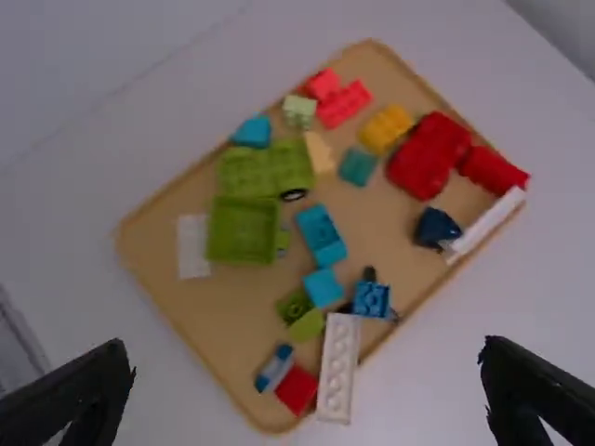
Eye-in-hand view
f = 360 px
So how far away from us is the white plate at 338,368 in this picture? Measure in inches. From the viewpoint of this photo, the white plate at 338,368 is 13.1 inches away.
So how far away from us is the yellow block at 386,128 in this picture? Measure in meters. In this image, the depth of the yellow block at 386,128 is roughly 0.392 meters.
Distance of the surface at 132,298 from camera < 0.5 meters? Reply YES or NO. YES
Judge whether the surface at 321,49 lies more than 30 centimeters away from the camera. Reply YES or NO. YES
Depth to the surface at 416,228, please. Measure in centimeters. The surface at 416,228 has a depth from the camera of 36.7 centimeters.
